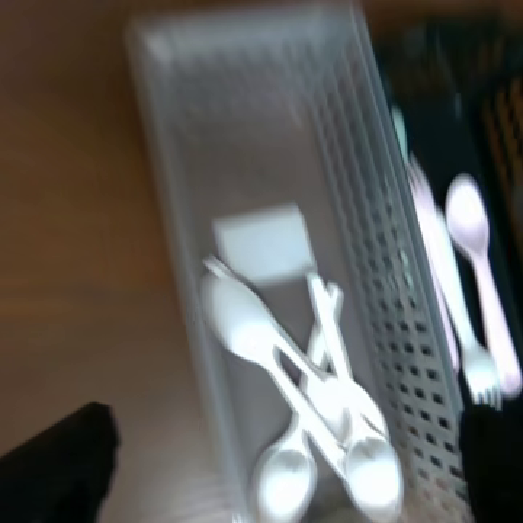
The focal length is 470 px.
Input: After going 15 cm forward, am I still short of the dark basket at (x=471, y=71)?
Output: Yes.
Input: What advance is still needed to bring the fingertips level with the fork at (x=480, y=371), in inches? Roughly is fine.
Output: 8 in.
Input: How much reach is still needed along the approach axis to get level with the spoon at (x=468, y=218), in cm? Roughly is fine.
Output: 25 cm.
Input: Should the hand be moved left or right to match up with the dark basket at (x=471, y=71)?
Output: Right.
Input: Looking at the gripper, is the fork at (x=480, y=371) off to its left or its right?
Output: Right.
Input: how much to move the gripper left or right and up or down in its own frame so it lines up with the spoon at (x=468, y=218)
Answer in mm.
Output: 136 mm right / 51 mm down.
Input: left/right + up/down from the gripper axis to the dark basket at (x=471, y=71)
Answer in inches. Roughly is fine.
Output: 5 in right / 2 in up.
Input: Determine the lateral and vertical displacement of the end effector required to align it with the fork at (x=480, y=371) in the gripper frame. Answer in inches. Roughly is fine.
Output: 6 in right / 6 in down.
